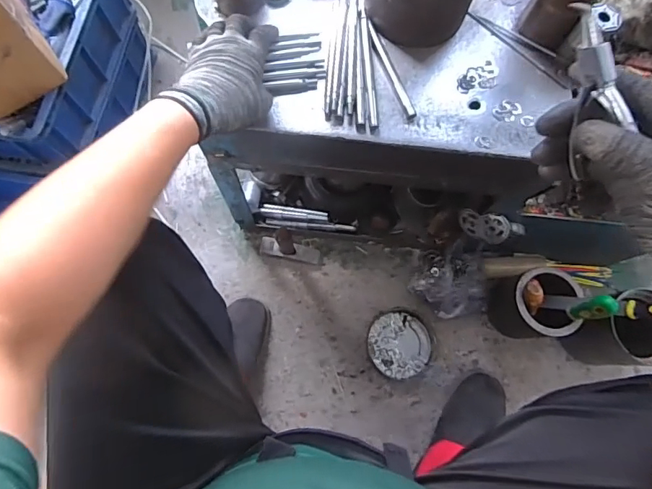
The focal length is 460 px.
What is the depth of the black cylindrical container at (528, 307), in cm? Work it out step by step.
Opposite edges: (487, 296), (583, 296)
True size ≈ 17.1 cm
Size in pixels = 583 − 487 = 96 px
Depth = focal length × true size ÷ size in pixels = 460 × 17.1 ÷ 96 = 81.9 cm
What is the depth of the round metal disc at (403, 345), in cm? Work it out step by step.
Opposite edges: (399, 309), (399, 382)
True size ≈ 13.7 cm
Size in pixels = 382 − 309 = 73 px
Depth = focal length × true size ÷ size in pixels = 460 × 13.7 ÷ 73 = 86.3 cm
